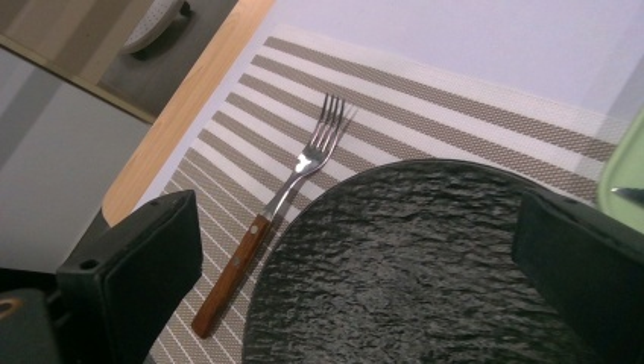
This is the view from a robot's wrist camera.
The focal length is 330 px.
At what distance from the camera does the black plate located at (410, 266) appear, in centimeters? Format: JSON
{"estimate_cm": 18.8}
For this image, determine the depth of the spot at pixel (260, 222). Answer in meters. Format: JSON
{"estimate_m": 0.241}
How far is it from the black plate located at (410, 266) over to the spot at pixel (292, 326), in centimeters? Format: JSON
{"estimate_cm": 8.0}
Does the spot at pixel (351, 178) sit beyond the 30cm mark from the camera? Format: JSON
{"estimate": false}
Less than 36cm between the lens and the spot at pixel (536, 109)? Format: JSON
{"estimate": true}
